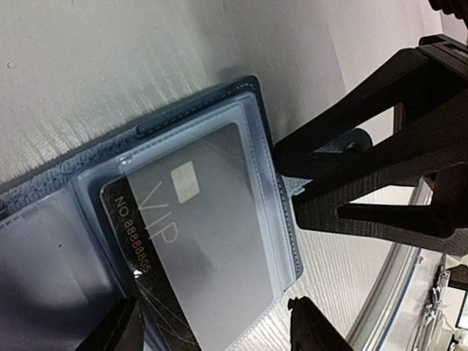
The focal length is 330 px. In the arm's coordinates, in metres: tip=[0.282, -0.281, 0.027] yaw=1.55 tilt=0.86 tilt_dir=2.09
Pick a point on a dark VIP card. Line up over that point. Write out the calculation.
Dark VIP card: at (195, 239)
Where the gripper would land: (180, 298)
Gap right in the picture ≈ 0.007 m
Gap up in the picture ≈ 0.021 m
Picture right, in the arm's axes = (cos(yaw), sin(yaw)) = (cos(1.55), sin(1.55)) = (0.021, 1.000)
Picture up, in the arm's axes = (-sin(yaw), cos(yaw)) = (-1.000, 0.021)
Move = gap right × picture right + gap up × picture up = 0.007 × (0.021, 1.000) + 0.021 × (-1.000, 0.021) = (-0.021, 0.007) m
Target = tip + move = (0.282, -0.281) + (-0.021, 0.007) = (0.261, -0.274) m
Length of the move = √((-0.021)² + 0.007²) = 0.022 m
Lined up before the move (within 0.02 m)? 0.022 ≥ 0.02, so no
